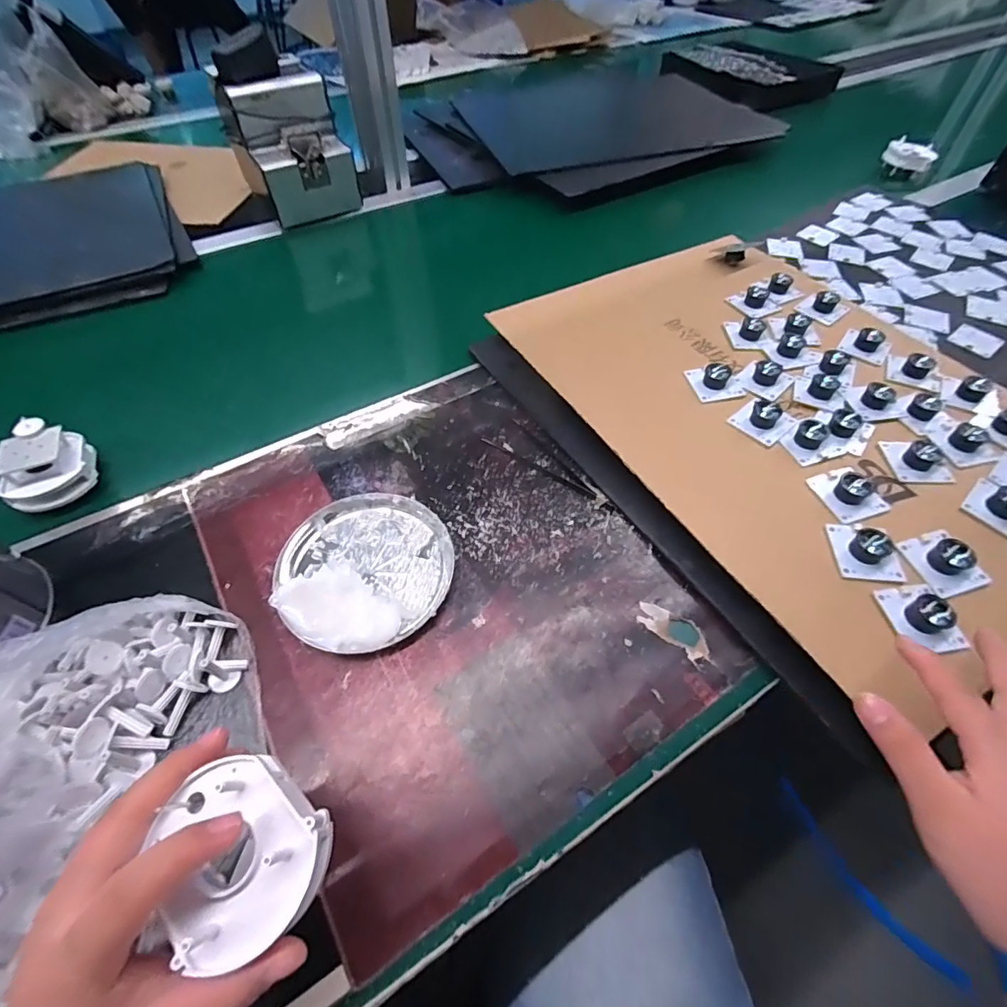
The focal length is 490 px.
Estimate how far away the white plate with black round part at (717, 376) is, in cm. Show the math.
Edges: (684, 371), (746, 395)
Real size ≈ 6.0 cm
Size in pixels = sqrt((746 - 684)^2 + (395 - 371)^2) = 66 px
Distance from the camera = focal length * real size / size in pixels = 490 * 6.0 / 66 = 44.5 cm
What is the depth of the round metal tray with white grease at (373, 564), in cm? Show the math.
Edges: (272, 575), (453, 573)
Real size ≈ 13.5 cm
Size in pixels = sqrt((453 - 272)^2 + (575 - 573)^2) = 181 px
Distance from the camera = focal length * real size / size in pixels = 490 * 13.5 / 181 = 36.5 cm
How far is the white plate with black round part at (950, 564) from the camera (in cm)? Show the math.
Edges: (896, 545), (991, 582)
Real size ≈ 6.9 cm
Size in pixels = sqrt((991 - 896)^2 + (582 - 545)^2) = 102 px
Distance from the camera = focal length * real size / size in pixels = 490 * 6.9 / 102 = 33.1 cm
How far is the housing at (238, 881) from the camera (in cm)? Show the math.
Edges: (235, 754), (235, 971)
Real size ≈ 8.8 cm
Size in pixels = 971 - 754 = 217 px
Distance from the camera = focal length * real size / size in pixels = 490 * 8.8 / 217 = 19.9 cm
